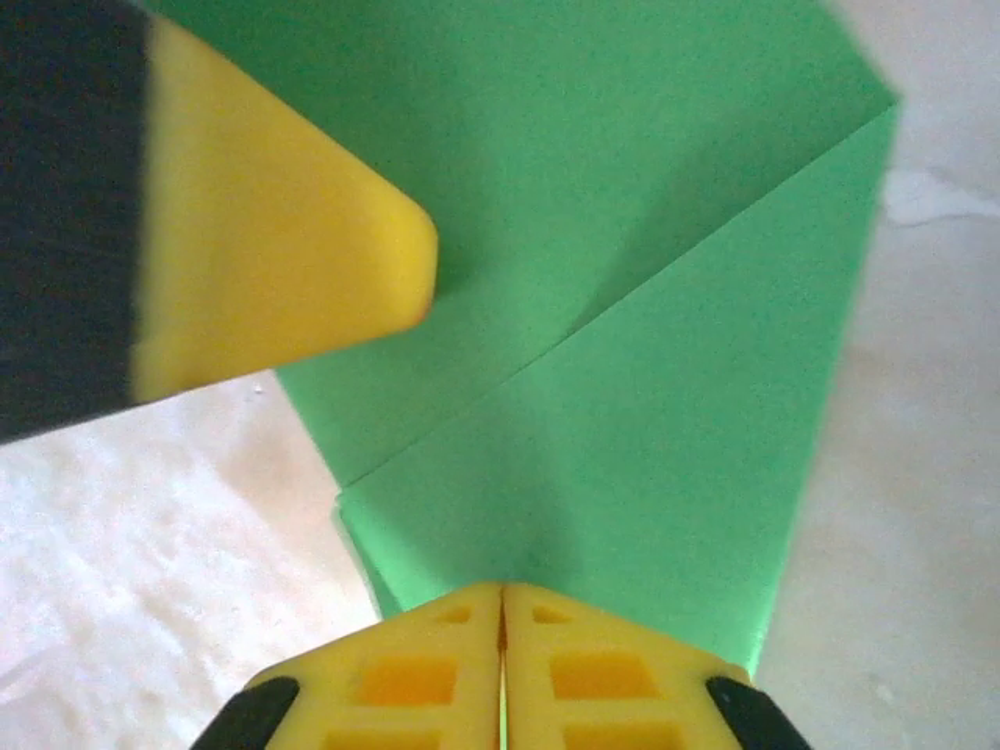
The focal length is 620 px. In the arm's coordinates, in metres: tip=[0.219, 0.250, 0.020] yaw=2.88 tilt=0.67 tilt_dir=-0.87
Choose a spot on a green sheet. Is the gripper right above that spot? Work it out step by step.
Green sheet: at (657, 391)
Spot straight below the gripper: (543, 585)
Error right in the image ≈ 0.019 m
Error up in the image ≈ 0.034 m
Image right, in the arm's axes = (cos(yaw), sin(yaw)) = (cos(2.88), sin(2.88)) = (-0.966, 0.259)
Image up, in the arm's axes = (-sin(yaw), cos(yaw)) = (-0.259, -0.966)
Move = error right × image right + error up × image up = 0.019 × (-0.966, 0.259) + 0.034 × (-0.259, -0.966) = (-0.027, -0.028) m
New position = tip + move = (0.219, 0.250) + (-0.027, -0.028) = (0.192, 0.222) m
Length of the move = √((-0.027)² + (-0.028)²) = 0.039 m
Lined up (within 0.02 m)? 0.039 ≥ 0.02, so no
